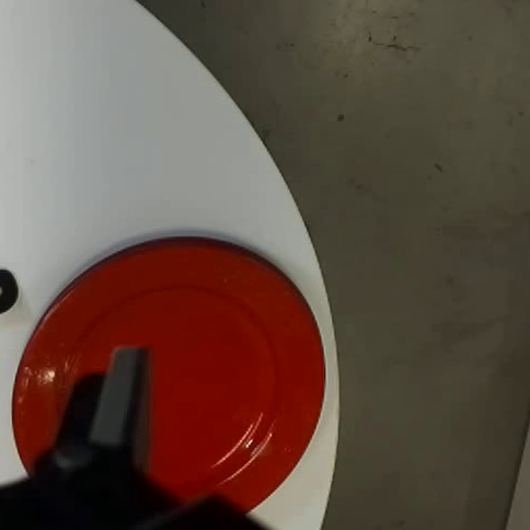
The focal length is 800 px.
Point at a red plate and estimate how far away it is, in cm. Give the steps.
Position in the image: (226, 354)
Edges: (29, 337), (323, 392)
Apparent size = √((323 - 29)² + (392 - 337)²) = 299 px
Real size ≈ 21.6 cm
Depth = focal length · real size / apparent size = 800 · 21.6 / 299 = 57.8 cm
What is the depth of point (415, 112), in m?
1.39
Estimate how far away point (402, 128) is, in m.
1.39
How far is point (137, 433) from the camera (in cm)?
12.9
